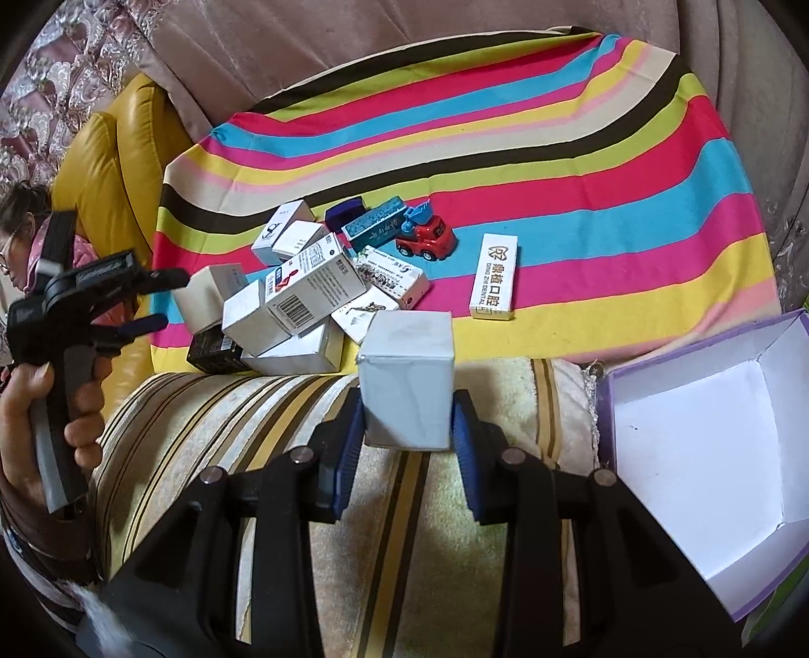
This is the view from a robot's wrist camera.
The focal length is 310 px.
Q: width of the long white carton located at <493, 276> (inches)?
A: 1.2 inches wide.
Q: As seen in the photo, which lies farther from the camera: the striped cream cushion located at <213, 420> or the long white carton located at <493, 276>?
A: It's the long white carton.
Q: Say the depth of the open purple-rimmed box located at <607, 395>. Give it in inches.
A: About 6.7 inches.
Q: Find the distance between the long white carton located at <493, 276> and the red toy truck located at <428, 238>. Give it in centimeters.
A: The distance is about 7.1 centimeters.
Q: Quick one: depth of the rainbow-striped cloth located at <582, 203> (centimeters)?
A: It's about 27.3 centimeters away.
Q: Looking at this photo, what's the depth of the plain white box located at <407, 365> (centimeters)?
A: It's about 10.5 centimeters away.
